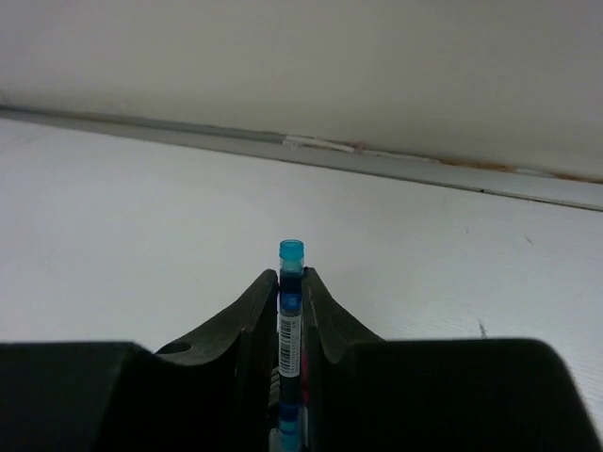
Q: Depth estimate for point 485,260, please.
Options: 11 inches | 8 inches | 6 inches | 16 inches
A: 11 inches
Q: Tell me the distance from the camera to point 401,235.
Options: 13 inches | 24 inches | 7 inches
A: 13 inches
Q: How far back from the lens is point 406,31?
Options: 10 inches | 6 inches
A: 10 inches
Q: How far is point 156,39 from where the picture was taken?
Options: 13 inches | 29 inches
A: 13 inches
